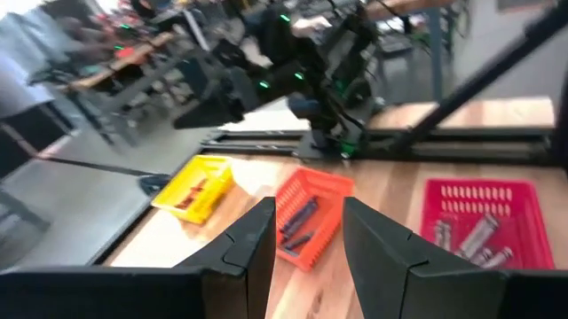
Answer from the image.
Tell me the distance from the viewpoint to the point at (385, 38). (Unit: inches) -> 97.5 in
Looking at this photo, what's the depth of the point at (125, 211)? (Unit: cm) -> 232.8 cm
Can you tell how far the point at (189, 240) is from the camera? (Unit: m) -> 0.544 m
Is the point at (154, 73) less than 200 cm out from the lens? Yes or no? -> no
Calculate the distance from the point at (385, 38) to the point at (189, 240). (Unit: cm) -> 251.3 cm
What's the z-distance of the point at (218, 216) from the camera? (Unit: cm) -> 56.7 cm
